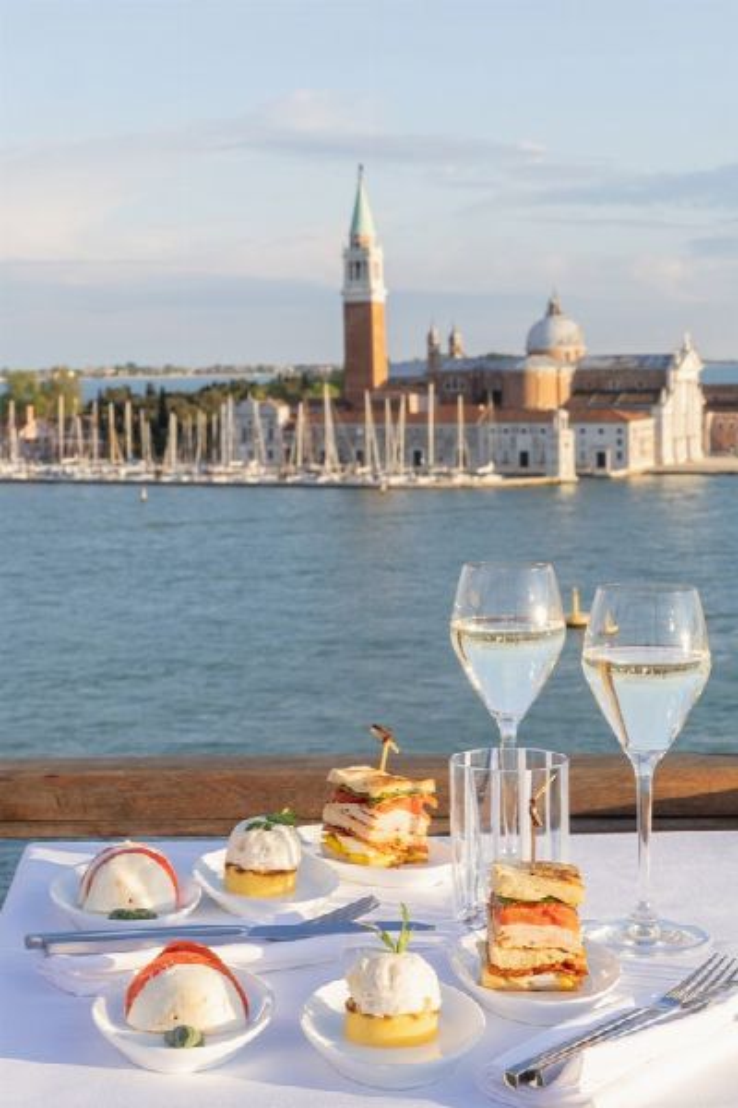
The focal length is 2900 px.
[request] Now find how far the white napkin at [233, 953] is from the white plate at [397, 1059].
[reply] 0.18 m.
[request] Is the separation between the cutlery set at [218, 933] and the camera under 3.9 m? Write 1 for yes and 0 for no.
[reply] 1
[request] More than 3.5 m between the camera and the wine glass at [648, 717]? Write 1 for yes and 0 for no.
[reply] 0
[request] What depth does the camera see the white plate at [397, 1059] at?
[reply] 1.54 m.
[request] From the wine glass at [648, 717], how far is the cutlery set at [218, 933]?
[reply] 0.29 m.
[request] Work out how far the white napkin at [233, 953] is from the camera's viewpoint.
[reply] 1.70 m.
